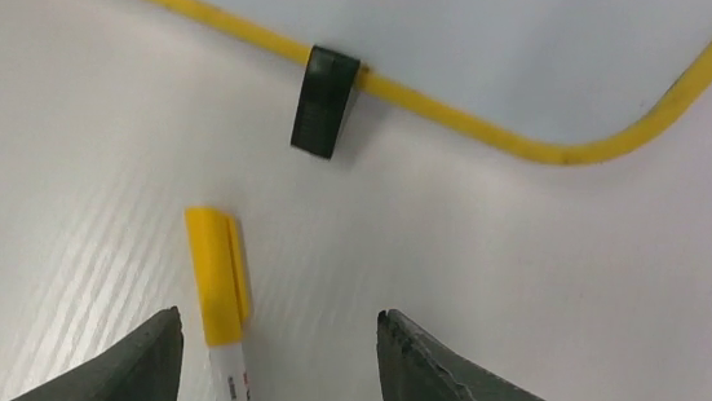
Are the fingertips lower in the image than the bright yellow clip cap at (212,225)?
yes

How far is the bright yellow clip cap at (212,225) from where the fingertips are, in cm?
3.7

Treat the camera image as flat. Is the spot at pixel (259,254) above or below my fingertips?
above

